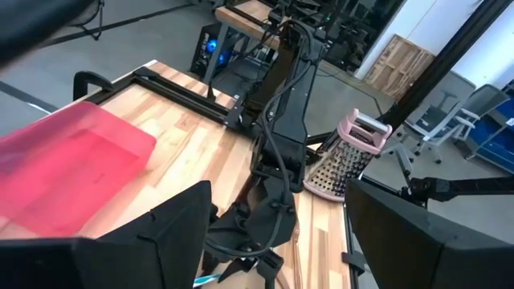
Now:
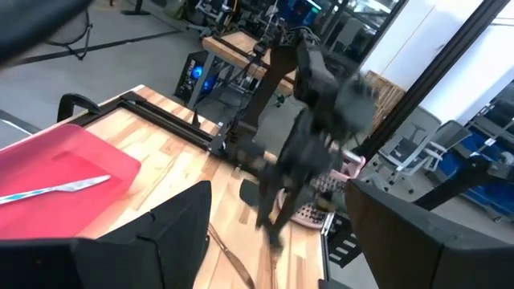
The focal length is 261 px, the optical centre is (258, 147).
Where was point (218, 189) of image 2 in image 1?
[236, 164]
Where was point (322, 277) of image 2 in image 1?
[345, 250]
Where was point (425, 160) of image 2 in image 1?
[455, 128]
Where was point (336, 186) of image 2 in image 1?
[360, 157]
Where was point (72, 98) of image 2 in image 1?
[85, 76]
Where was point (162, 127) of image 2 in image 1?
[177, 102]
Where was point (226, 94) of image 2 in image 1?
[243, 67]
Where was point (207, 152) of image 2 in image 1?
[224, 126]
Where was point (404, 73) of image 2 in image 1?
[433, 35]
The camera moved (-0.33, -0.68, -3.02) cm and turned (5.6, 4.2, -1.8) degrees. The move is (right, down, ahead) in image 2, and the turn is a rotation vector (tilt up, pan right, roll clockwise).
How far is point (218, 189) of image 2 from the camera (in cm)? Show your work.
Same point in image 1: (236, 164)
Lens distortion: small
Corrected for the turn = (236, 164) rotated by (-5.6, -4.2, 1.8) degrees = (215, 189)
Disparity in x = 215 − 218 = -3 px, too small to triangulate
Estimated depth ≈ 73.4 cm
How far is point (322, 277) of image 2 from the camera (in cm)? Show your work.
Same point in image 1: (345, 250)
Lens distortion: small
Corrected for the turn = (345, 250) rotated by (-5.6, -4.2, 1.8) degrees = (324, 281)
Disparity in y = 281 − 277 = 4 px, too small to triangulate
Estimated depth ≈ 65.6 cm
